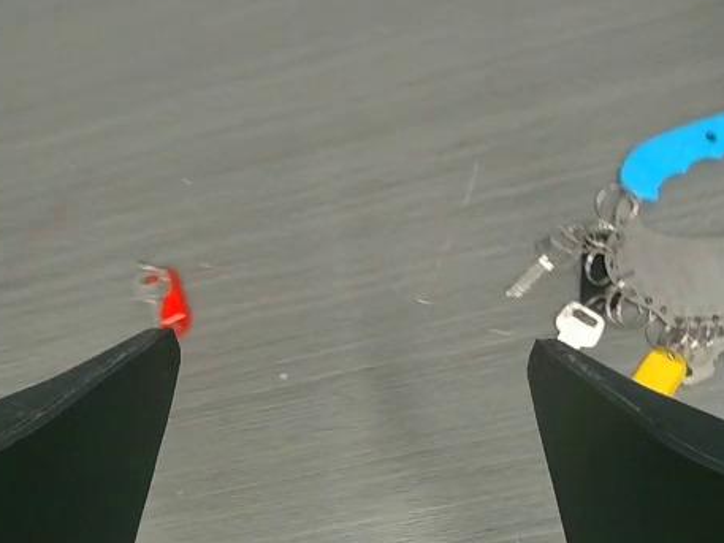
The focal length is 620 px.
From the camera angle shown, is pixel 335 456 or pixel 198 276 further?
pixel 198 276

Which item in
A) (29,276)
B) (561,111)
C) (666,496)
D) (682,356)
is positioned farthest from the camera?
(29,276)

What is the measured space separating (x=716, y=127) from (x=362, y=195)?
215mm

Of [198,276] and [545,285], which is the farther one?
[198,276]

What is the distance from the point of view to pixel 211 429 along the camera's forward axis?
36.7 centimetres

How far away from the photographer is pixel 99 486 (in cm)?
10.8

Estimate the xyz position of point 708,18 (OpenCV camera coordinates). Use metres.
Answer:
(0.218, -0.159, 0.388)

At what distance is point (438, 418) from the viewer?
347 millimetres

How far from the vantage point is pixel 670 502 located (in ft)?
0.273

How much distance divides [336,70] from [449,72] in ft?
0.250

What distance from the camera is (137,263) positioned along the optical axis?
1.335 ft

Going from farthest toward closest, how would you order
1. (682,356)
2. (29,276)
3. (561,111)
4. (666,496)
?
(29,276) → (561,111) → (682,356) → (666,496)

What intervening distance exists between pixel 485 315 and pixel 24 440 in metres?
0.299

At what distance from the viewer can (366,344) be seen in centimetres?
36.6

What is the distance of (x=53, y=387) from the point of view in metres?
0.106

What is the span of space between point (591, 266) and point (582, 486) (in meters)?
0.260

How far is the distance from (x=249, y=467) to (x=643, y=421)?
0.300 meters

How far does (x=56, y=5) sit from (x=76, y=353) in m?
0.283

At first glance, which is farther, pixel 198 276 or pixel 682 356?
pixel 198 276

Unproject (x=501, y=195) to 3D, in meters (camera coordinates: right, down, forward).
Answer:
(0.085, -0.046, 0.378)

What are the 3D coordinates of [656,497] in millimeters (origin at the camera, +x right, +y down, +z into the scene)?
(42, 32, 87)

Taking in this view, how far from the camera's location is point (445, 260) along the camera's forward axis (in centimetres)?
37.2

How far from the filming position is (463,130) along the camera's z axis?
39.4 centimetres
